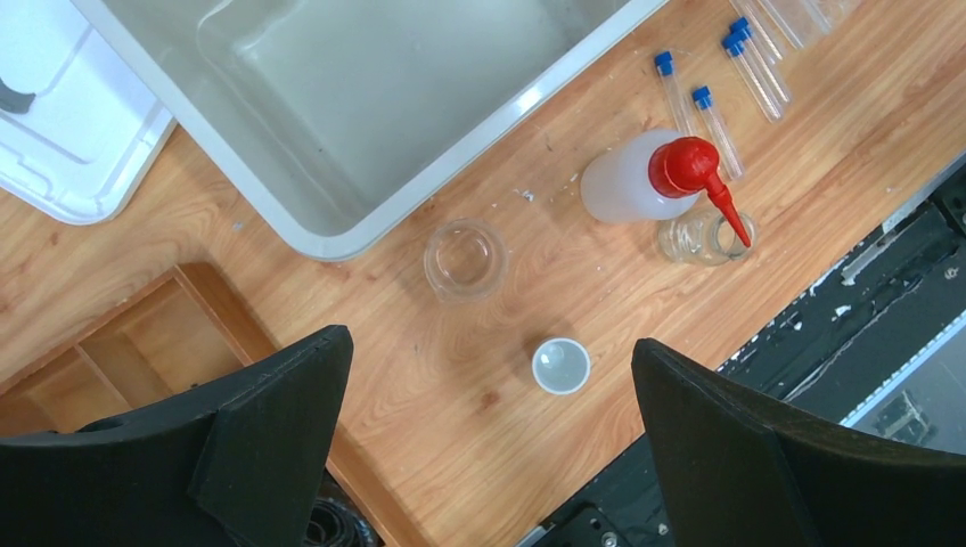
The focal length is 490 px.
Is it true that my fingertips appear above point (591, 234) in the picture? Nope.
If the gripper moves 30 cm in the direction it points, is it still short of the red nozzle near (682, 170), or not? Nope.
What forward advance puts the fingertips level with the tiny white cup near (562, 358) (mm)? 123 mm.
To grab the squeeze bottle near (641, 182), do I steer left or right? Right.
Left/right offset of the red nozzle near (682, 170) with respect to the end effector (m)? Right: 0.104 m.
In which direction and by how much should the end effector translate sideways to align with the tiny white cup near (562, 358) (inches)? Right: 2.2 in.
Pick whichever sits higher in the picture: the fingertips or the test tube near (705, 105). The test tube near (705, 105).
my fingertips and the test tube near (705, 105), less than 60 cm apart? Yep.
